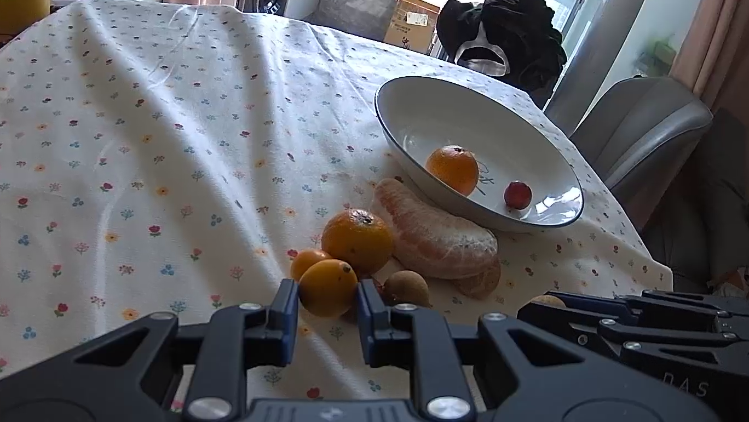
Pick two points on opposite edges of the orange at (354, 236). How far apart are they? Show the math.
Actual span ~ 4.0 cm
Edge pixels: (329, 219), (388, 259)
Span in the image = sqrt((388 - 329)**2 + (259 - 219)**2) = 71 px
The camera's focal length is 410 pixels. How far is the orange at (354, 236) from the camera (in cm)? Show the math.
Depth = focal length * actual span / span in the image = 410 * 4.0 / 71 = 23.1 cm
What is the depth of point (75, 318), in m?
0.161
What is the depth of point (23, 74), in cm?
28.2
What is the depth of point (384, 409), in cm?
6.0
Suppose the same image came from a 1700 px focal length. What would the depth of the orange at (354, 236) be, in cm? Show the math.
Depth = focal length * actual span / span in the image = 1700 * 4.0 / 71 = 95.8 cm
